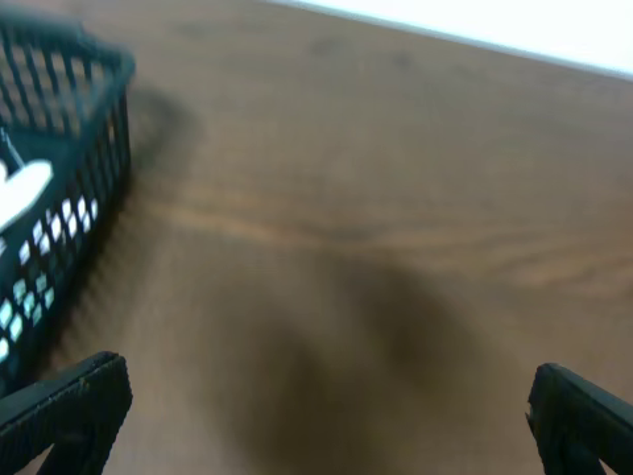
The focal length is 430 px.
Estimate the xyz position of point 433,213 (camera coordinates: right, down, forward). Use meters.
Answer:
(0.095, -0.020, 0.345)

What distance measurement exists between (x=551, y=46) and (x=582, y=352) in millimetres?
411

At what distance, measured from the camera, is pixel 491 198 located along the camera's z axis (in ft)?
1.204

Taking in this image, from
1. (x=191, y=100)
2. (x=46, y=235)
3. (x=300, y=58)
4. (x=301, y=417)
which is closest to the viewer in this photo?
(x=46, y=235)

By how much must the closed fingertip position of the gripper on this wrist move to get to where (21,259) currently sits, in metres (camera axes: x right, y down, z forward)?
(-0.134, -0.025, 0.098)

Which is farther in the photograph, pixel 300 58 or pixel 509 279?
pixel 300 58

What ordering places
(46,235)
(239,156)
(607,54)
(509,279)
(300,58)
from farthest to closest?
(607,54) → (300,58) → (239,156) → (509,279) → (46,235)

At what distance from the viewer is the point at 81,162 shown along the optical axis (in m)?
0.229

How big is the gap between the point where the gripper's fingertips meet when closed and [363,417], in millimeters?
164

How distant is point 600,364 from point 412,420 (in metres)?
0.147

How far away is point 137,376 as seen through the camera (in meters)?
0.236

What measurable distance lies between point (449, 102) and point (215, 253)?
29.8 centimetres

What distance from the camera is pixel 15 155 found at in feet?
1.003

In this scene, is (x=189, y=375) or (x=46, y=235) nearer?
(x=46, y=235)

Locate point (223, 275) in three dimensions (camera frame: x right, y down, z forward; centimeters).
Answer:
(-6.0, 2.5, 28.1)

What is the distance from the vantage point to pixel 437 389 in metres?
0.259

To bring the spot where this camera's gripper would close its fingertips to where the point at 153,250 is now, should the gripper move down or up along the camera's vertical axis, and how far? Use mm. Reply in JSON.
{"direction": "up", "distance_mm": 26}

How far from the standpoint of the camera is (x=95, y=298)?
0.844 feet

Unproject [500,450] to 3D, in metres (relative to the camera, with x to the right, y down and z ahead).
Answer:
(0.106, 0.123, 0.243)

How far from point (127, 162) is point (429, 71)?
0.333 metres

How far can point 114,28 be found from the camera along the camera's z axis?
0.418 m

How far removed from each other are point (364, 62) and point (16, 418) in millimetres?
457

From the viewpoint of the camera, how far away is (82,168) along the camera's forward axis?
23.3 centimetres

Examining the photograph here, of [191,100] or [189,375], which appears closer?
[189,375]

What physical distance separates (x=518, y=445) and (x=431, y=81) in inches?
14.22

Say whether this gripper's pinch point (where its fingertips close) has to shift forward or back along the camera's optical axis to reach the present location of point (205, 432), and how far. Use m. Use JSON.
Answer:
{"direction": "forward", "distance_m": 0.130}

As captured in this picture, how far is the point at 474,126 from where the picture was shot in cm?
42.4
